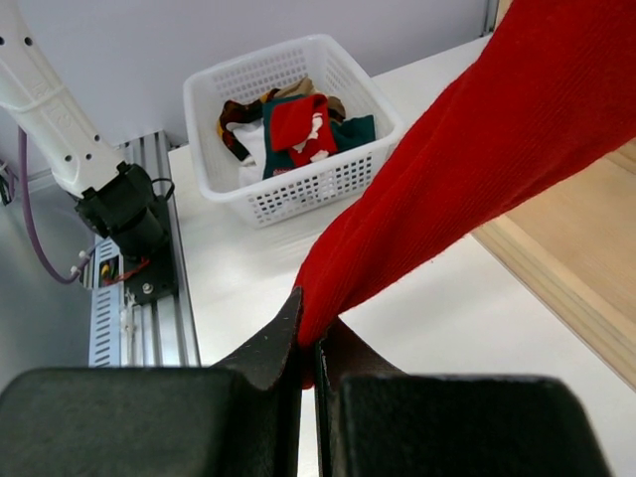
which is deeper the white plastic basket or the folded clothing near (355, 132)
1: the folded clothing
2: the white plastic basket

2

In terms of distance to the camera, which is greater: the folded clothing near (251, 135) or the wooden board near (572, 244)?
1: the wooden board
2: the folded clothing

2

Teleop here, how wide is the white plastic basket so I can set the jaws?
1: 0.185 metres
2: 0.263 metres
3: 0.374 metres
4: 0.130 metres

2

